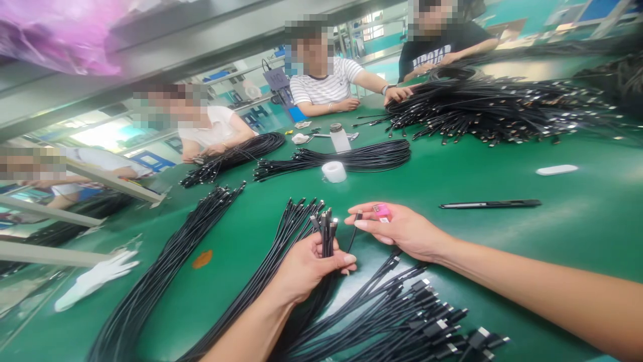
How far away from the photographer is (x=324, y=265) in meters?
0.228

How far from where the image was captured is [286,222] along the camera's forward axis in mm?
396

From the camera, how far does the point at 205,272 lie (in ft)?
1.235

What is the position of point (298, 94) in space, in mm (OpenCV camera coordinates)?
(-164, -745, 1013)

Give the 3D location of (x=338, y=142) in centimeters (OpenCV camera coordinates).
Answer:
(4.9, -18.3, 55.0)

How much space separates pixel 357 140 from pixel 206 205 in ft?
2.148

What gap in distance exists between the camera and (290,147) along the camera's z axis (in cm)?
83.0

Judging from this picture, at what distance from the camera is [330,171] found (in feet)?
1.467

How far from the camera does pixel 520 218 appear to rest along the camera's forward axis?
271 mm

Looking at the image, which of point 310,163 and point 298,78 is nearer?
point 310,163

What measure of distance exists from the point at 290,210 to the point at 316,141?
1.672 ft

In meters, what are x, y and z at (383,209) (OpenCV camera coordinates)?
(0.094, 0.056, 0.250)

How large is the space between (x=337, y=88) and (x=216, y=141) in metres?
0.906

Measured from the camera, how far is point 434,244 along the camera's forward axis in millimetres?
196

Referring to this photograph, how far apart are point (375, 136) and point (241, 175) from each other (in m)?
0.651

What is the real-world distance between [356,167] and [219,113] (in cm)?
102.8

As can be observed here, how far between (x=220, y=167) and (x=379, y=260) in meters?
0.809

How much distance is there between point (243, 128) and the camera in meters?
1.018

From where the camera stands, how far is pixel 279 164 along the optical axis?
0.625 meters
